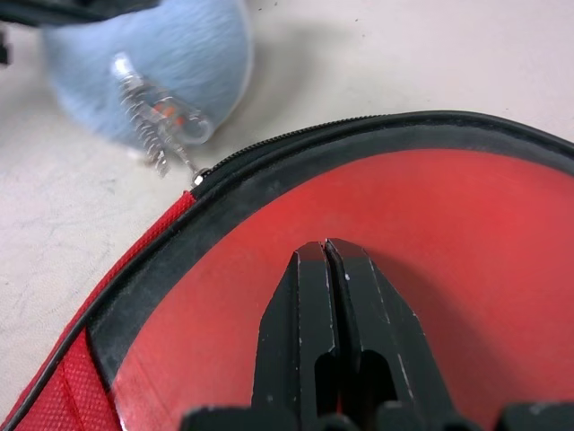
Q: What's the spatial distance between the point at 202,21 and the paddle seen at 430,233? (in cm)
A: Approximately 10.7 centimetres
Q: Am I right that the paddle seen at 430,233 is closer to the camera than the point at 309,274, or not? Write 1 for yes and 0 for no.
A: 0
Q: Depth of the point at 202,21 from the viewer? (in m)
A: Approximately 0.127 metres
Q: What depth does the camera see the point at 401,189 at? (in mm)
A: Approximately 116 millimetres
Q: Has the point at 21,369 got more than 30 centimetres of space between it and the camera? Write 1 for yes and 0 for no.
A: 0
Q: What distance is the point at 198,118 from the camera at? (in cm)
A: Approximately 13.6 centimetres
